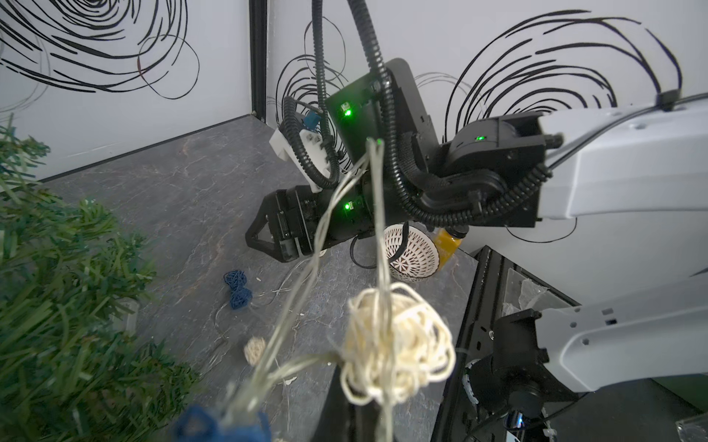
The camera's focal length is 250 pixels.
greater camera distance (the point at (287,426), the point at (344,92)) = The point at (287,426).
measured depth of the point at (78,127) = 44.8 centimeters.
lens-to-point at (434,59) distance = 46.2 centimeters.
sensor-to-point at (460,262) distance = 53.5 centimeters.
